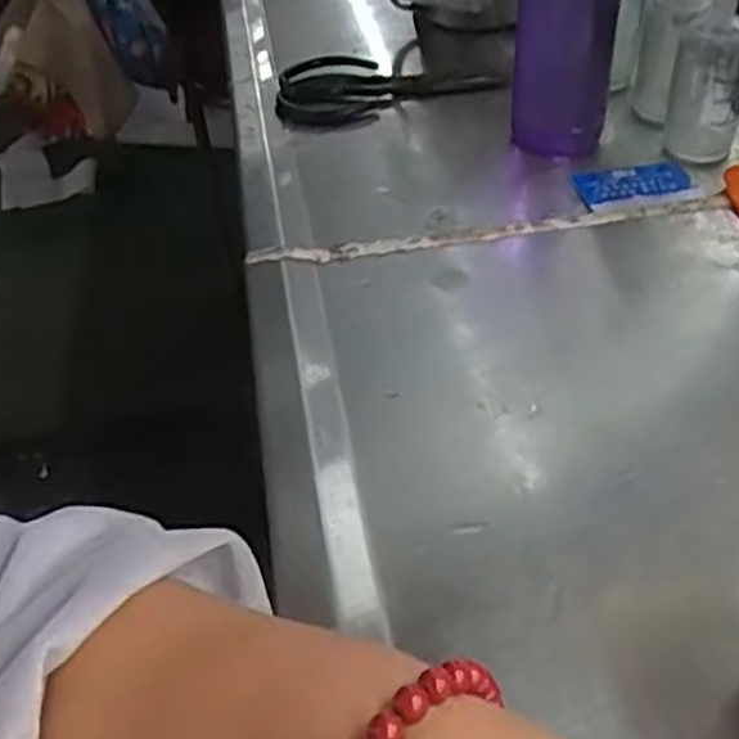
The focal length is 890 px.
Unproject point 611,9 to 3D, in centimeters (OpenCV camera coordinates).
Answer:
(17.1, -25.5, 61.4)

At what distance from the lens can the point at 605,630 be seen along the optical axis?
73.9 centimetres

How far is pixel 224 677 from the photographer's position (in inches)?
8.86

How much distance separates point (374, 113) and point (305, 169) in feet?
0.362

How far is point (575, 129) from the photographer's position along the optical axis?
0.654 metres

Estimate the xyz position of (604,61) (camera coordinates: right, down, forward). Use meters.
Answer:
(0.172, -0.225, 0.634)

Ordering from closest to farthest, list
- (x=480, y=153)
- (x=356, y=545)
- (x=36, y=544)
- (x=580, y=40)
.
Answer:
(x=36, y=544) < (x=356, y=545) < (x=580, y=40) < (x=480, y=153)

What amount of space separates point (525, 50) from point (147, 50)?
869mm

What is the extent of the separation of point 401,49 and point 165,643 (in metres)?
0.729

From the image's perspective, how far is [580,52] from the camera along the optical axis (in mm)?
627

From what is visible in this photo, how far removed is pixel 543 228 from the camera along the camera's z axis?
60.1 centimetres

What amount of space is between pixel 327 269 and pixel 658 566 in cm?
37.5

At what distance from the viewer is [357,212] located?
621 millimetres

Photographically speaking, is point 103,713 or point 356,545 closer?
point 103,713

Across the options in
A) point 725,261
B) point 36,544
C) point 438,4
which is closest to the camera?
point 36,544

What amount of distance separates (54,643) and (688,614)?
2.025ft

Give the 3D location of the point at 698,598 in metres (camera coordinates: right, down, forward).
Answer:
(0.270, 0.187, 0.725)

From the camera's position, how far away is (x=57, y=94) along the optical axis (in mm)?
1324

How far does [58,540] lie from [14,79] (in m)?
1.214

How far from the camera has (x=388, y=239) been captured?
0.594 meters

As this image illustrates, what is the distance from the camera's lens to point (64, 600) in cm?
24.4

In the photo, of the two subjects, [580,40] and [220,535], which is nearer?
[220,535]

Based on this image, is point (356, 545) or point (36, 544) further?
point (356, 545)
